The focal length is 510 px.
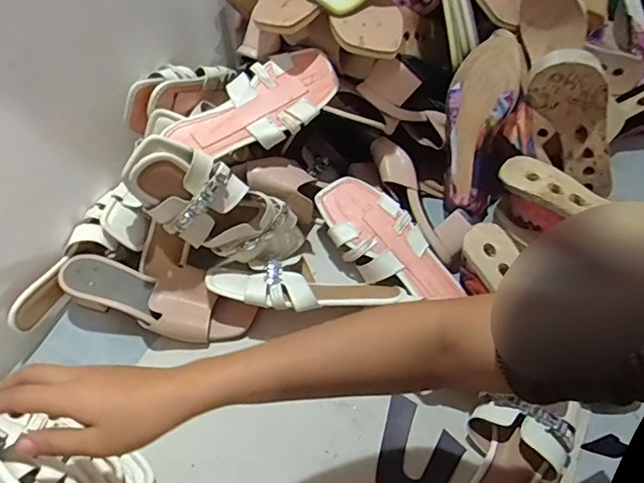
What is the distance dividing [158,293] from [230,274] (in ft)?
0.30

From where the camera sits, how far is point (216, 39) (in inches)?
29.31

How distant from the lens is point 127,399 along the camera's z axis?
35.2 centimetres

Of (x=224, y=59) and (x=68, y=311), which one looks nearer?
(x=68, y=311)

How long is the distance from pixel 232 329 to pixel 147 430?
28.5cm

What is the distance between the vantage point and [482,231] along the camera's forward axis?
0.61m

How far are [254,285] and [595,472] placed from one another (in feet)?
1.38

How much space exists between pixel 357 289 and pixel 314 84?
0.26m

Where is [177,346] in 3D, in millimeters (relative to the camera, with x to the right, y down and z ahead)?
(-179, 130, 633)

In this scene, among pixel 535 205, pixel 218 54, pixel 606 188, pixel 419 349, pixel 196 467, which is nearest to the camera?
pixel 419 349

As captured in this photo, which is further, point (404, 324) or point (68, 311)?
point (68, 311)

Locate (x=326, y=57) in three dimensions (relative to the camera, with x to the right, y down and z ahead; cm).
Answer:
(0.6, -23.4, 64.9)

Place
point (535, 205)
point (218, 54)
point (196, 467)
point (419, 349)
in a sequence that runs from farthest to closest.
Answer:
1. point (218, 54)
2. point (535, 205)
3. point (196, 467)
4. point (419, 349)

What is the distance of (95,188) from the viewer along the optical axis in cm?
63.0

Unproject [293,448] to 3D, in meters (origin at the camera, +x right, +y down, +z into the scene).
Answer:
(-0.032, 0.231, 0.571)

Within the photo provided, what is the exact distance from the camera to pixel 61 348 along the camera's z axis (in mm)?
640

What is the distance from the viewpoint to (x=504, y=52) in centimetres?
62.6

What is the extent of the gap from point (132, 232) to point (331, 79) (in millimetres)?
317

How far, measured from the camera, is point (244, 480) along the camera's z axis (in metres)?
0.56

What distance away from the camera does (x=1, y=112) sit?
48.6 cm

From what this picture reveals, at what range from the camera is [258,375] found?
1.216 feet

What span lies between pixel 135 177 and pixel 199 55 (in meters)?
0.28

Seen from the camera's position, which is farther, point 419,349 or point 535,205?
point 535,205
